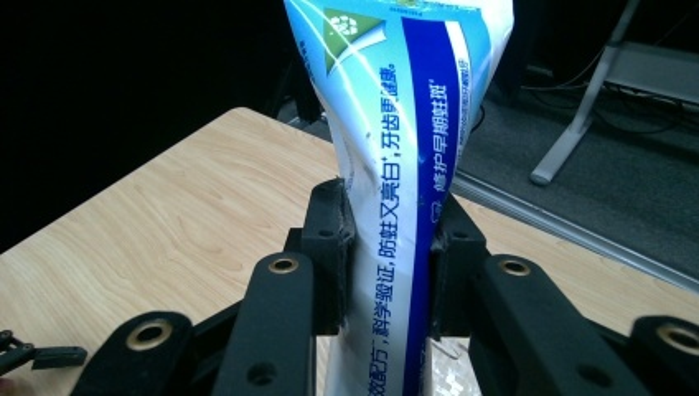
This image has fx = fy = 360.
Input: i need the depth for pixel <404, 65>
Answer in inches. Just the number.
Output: 3.0
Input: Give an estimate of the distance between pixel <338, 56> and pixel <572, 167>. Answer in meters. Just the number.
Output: 1.513
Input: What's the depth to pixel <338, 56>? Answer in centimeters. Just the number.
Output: 7.8
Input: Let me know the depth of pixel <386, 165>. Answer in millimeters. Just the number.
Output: 75
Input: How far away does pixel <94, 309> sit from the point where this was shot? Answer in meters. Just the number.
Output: 0.400
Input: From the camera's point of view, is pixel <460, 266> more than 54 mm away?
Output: Yes
